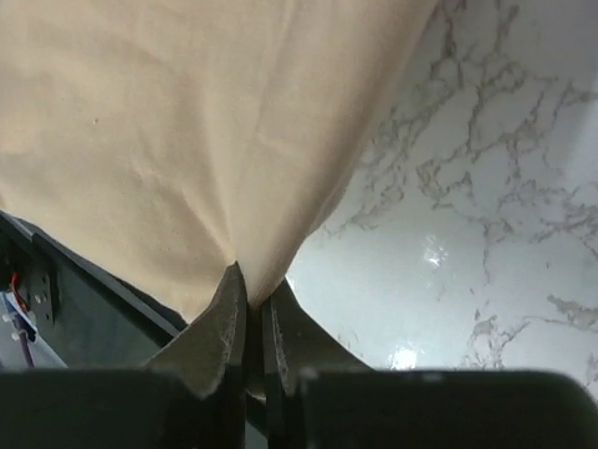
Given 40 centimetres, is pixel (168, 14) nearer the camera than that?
yep
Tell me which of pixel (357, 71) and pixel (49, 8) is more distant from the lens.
pixel (49, 8)
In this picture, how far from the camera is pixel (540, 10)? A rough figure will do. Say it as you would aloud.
fourteen centimetres
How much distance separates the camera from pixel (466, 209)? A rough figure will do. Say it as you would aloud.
seventeen centimetres
